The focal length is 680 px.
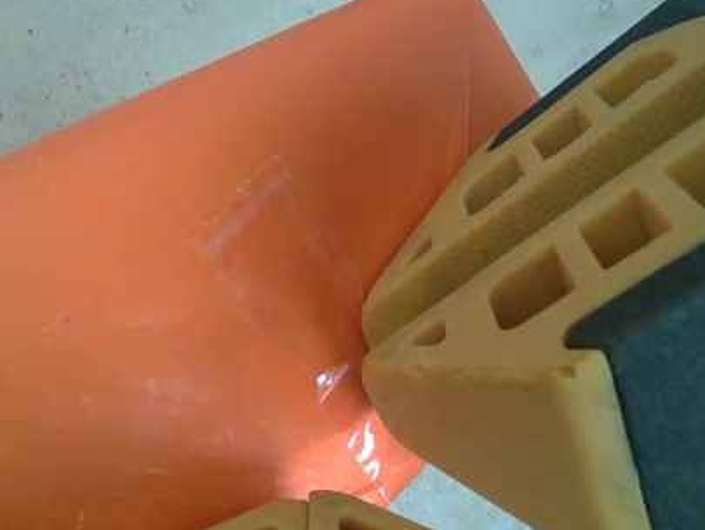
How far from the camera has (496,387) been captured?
73 mm

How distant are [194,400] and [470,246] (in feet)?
0.140

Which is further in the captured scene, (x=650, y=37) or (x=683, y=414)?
(x=650, y=37)

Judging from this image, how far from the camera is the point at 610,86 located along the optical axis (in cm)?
9.9

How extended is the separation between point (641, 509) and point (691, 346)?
0.77 inches

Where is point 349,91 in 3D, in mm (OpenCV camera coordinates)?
(-1, -27, 106)

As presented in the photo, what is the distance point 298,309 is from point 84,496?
0.121ft

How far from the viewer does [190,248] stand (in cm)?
8.5

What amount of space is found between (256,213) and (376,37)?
1.55 inches

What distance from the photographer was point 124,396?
78 mm

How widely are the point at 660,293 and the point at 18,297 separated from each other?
0.215 feet

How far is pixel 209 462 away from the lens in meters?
0.084

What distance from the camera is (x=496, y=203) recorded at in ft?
0.318

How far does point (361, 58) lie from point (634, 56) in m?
0.040

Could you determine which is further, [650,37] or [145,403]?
[650,37]

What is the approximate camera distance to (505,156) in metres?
0.106

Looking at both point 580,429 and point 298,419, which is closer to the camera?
point 580,429

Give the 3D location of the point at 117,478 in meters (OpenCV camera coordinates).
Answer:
(-0.027, 0.025, 0.077)

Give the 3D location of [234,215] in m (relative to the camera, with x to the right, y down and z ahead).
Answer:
(-0.016, -0.007, 0.090)

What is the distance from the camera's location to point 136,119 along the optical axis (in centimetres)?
8.5

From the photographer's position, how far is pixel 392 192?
0.109 metres
